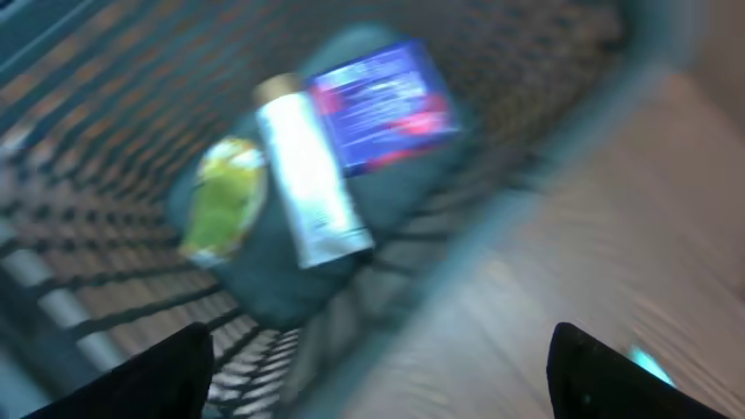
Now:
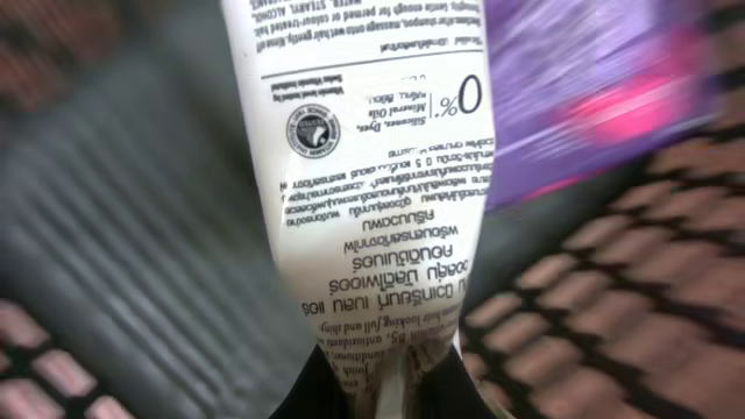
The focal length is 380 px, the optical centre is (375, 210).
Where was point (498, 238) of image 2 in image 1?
[423, 193]
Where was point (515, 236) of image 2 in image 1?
[431, 191]
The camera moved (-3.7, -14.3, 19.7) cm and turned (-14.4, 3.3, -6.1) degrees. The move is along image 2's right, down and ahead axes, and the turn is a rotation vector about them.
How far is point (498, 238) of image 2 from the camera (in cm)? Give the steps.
Same point in image 1: (423, 193)
Lens distortion: small
With the camera's turn undone = (423, 193) rotated by (14.4, -3.3, 6.1) degrees = (409, 99)
Shift in y = 99 − 238 = -139 px
Pixels from centre = 99 − 210 = -111 px
Depth = (focal length × move down − pixels from centre × move ahead) / shift = (380 × (-14.3) − (-111) × 19.7) / (-139) = (-5434 − (-2186.7)) / (-139) = -3247.3 / (-139) = 23.4 cm
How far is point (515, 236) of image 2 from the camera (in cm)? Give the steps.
Same point in image 1: (431, 191)
Lens distortion: small
With the camera's turn undone = (431, 191) rotated by (14.4, -3.3, 6.1) degrees = (418, 98)
Shift in y = 98 − 236 = -138 px
Pixels from centre = 98 − 210 = -112 px
Depth = (focal length × move down − pixels from centre × move ahead) / shift = (380 × (-14.3) − (-112) × 19.7) / (-138) = (-5434 − (-2206.4)) / (-138) = -3227.6 / (-138) = 23.4 cm
